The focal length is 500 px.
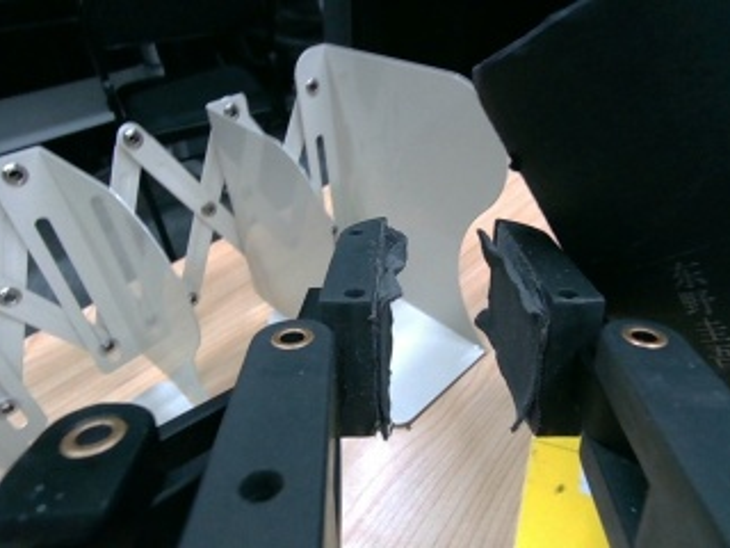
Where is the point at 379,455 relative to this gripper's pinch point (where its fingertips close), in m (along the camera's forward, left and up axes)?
(0.163, 0.011, -0.098)

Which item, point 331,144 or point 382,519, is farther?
point 331,144

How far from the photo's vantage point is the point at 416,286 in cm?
34.8

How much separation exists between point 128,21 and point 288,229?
113.2 centimetres

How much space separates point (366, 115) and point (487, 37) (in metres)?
1.02

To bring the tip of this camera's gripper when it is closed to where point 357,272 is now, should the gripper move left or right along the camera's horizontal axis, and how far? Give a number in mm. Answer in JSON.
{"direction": "left", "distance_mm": 21}

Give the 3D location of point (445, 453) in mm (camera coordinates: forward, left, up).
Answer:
(270, -45, -99)

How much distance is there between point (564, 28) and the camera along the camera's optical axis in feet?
0.28

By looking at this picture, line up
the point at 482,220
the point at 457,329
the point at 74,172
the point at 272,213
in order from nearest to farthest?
1. the point at 74,172
2. the point at 272,213
3. the point at 457,329
4. the point at 482,220

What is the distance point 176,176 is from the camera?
28.5 cm

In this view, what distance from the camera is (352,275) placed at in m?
0.09

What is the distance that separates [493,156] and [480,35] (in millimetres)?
1077

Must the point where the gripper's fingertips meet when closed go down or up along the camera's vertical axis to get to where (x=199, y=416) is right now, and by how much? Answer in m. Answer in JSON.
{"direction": "down", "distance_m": 0.018}

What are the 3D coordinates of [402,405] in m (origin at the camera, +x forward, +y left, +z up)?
(0.295, -0.023, -0.079)

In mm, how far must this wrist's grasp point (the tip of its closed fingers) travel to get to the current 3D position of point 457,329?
232

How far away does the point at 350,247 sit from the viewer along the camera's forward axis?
10.4 cm

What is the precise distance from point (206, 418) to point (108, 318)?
0.789 ft

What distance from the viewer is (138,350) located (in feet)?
0.97

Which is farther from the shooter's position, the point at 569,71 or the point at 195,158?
the point at 195,158

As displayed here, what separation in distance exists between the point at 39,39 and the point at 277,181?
1779 millimetres

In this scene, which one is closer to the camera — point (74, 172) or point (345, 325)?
point (345, 325)

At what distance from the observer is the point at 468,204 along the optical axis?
0.27m

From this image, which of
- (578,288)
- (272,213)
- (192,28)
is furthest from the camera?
(192,28)

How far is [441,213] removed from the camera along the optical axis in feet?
0.96

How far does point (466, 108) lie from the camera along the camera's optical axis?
0.802ft

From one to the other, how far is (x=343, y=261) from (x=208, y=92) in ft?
5.00

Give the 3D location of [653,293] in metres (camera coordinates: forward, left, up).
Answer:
(0.082, -0.050, -0.003)
